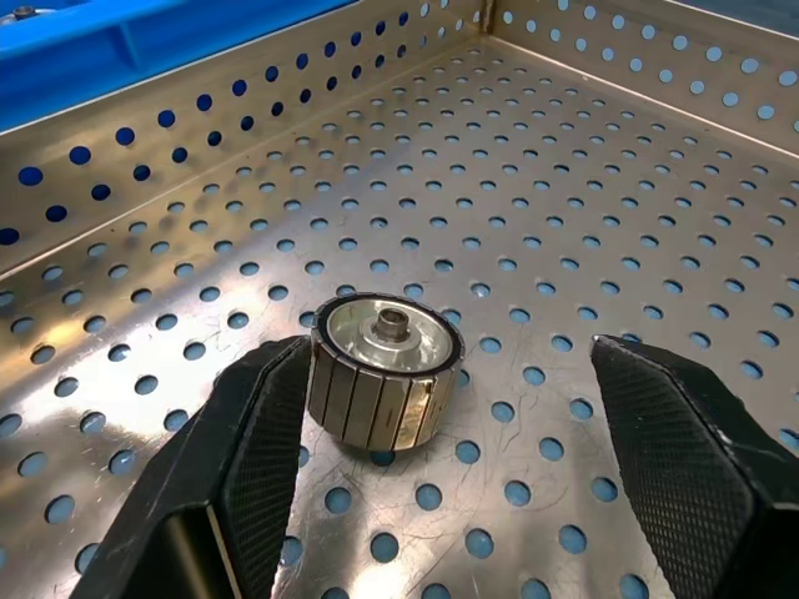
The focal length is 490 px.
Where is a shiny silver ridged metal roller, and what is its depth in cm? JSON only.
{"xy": [387, 352], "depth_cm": 11.1}
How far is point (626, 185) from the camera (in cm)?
20.5
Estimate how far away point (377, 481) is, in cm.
12.2
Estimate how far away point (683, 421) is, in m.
0.071
